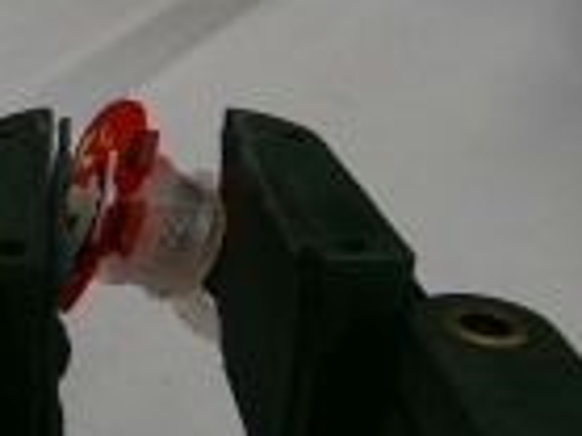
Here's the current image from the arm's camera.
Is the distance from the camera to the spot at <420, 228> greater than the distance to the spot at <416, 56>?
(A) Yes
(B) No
(B)

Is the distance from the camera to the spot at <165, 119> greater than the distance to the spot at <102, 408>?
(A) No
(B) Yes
(B)

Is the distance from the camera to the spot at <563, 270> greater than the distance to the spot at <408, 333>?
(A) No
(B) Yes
(B)

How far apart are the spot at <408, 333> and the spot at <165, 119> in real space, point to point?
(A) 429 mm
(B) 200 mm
(B)

